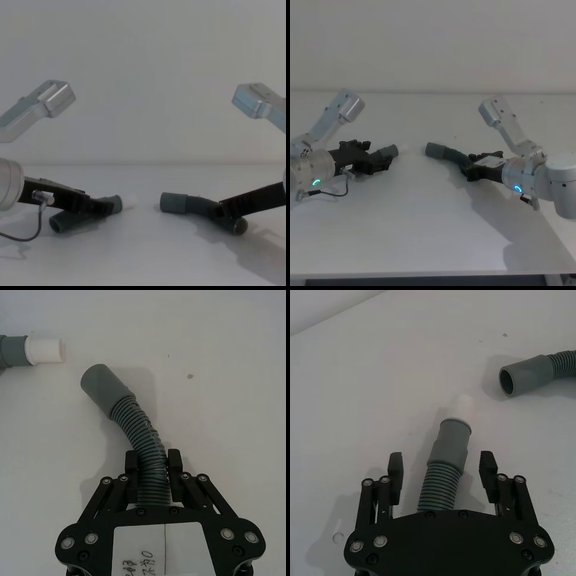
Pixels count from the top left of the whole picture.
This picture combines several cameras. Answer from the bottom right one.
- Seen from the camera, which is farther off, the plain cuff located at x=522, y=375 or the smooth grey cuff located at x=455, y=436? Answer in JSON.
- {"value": "plain cuff"}
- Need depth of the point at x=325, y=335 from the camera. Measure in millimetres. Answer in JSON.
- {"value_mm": 261}
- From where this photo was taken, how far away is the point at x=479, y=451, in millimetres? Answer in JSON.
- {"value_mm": 184}
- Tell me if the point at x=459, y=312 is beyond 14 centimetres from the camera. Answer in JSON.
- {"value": true}
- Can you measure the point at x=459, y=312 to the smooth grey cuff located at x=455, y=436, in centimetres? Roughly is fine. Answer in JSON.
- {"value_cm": 19}
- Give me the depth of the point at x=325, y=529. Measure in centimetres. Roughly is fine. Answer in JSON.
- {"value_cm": 15}
